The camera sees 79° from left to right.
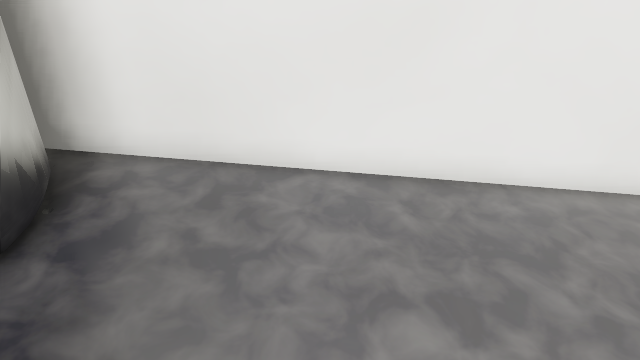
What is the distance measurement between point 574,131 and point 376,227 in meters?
0.294

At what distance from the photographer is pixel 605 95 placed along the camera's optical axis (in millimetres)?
479

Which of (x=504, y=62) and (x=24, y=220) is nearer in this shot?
(x=24, y=220)

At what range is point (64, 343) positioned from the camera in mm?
297

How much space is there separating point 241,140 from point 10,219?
0.859 ft

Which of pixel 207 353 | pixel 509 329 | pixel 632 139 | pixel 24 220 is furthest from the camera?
pixel 632 139

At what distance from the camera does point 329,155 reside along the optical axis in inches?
21.14

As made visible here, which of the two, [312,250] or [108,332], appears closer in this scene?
[108,332]

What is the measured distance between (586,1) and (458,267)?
0.321 m

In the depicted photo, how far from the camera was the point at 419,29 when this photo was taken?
44.8 cm

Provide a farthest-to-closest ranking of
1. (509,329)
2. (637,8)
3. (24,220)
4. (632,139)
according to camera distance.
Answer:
(632,139) > (637,8) > (24,220) > (509,329)

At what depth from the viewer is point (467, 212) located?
0.483 metres

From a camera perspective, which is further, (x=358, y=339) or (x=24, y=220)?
(x=24, y=220)

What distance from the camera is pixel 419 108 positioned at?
497mm

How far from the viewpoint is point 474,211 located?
1.596 feet

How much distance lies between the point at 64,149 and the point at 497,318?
1.894 ft

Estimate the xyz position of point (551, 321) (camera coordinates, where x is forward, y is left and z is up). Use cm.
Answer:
(34.7, -20.5, -12.5)

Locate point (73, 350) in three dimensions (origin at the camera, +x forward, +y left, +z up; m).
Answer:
(0.293, 0.184, -0.127)

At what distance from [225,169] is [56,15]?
0.263 metres

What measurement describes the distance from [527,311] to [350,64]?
32.1 centimetres

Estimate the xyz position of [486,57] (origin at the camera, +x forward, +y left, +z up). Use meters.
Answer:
(0.461, -0.196, 0.144)

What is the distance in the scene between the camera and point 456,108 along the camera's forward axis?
49.5 centimetres

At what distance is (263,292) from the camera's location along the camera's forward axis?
1.158 feet
